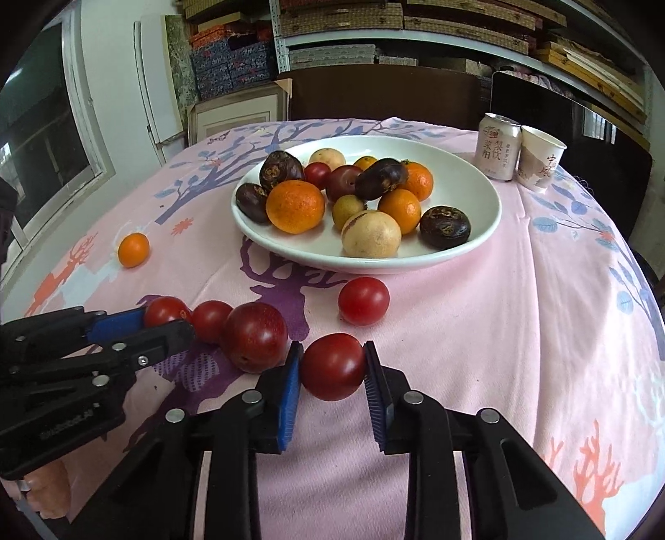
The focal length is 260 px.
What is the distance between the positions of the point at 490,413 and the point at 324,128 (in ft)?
1.711

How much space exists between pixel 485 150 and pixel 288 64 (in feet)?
3.675

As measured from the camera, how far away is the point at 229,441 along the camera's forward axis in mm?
56

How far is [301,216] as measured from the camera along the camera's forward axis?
193 mm

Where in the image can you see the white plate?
[478,225]

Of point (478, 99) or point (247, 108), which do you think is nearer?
point (478, 99)

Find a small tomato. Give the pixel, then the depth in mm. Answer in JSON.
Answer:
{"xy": [211, 321], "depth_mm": 142}

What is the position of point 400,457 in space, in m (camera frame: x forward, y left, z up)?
(0.099, -0.034, -0.092)

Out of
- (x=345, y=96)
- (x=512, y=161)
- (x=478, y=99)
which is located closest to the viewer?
(x=512, y=161)

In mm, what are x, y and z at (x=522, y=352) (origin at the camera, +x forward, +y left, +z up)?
(127, -124, -52)

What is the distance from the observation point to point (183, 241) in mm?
242

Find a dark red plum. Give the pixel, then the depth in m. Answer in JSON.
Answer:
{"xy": [253, 336], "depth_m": 0.124}

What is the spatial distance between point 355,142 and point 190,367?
319 mm

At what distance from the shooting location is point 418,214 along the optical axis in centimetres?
18.7

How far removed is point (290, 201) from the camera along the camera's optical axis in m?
0.190

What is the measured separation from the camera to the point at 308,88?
0.958 m

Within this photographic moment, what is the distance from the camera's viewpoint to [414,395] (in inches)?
3.06

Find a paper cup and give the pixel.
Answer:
[540,159]

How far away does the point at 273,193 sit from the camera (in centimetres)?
19.4

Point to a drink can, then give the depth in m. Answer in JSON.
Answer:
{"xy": [497, 146], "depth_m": 0.263}

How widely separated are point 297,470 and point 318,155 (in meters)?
0.285
